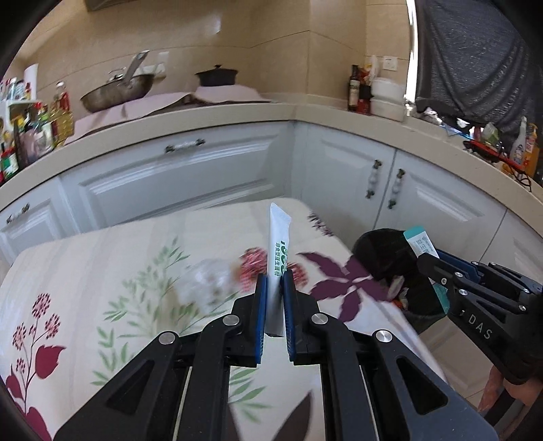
If I'm looking through this camera, how far away is the bin at (384,258)? Roughly is fine.
=> The depth is 49 centimeters.
Distance of the floral tablecloth at (102,265) from the lens? Roughly is fine.
=> Roughly 24 centimeters.
Which one's nearer, the point at (374,257) or the point at (414,112)?
=> The point at (374,257) is in front.
please estimate depth for the point at (178,111)
Roughly is fine.
=> Maybe 45 centimeters.
So how far away from us is the point at (266,160) in this picture? Roughly is fine.
=> Roughly 73 centimeters.
Report the depth value at the point at (244,123). Roughly is fine.
=> The point at (244,123) sits about 60 centimeters away.
What is the distance between the camera and the point at (148,81)? Roughly is fine.
=> The depth is 51 centimeters.
